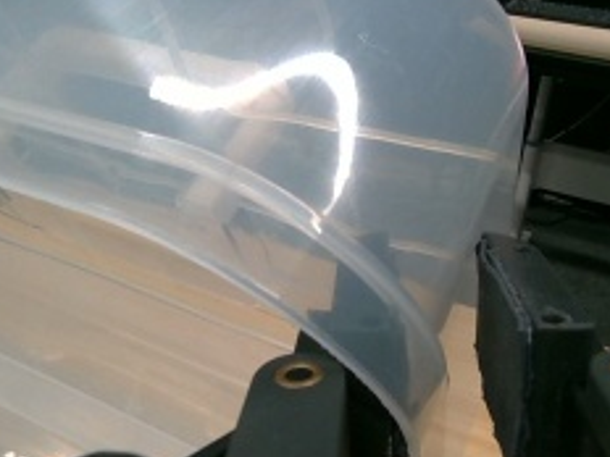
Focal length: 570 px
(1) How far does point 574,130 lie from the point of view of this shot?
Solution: Roughly 5.6 ft.
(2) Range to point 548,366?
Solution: Roughly 0.2 ft.
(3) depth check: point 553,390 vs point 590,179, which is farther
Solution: Point 590,179.
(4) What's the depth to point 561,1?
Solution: Roughly 4.7 ft.
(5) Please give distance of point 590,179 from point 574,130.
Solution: Roughly 0.7 ft.
